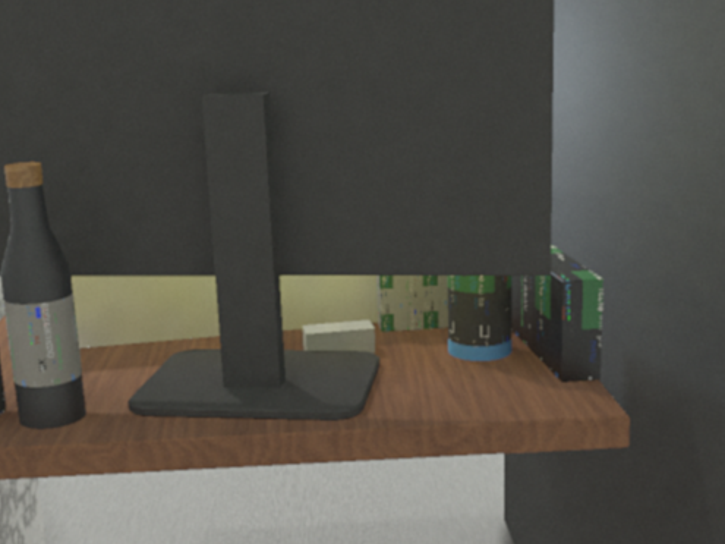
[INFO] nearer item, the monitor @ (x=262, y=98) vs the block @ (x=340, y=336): The monitor.
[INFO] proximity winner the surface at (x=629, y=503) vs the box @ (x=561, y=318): The box @ (x=561, y=318).
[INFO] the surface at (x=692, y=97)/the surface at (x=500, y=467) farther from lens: The surface at (x=500, y=467).
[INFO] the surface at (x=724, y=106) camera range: 102cm.
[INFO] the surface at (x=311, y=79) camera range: 94cm.
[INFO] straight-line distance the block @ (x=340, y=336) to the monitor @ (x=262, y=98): 29cm.
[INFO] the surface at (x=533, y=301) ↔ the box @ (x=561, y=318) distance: 9cm.
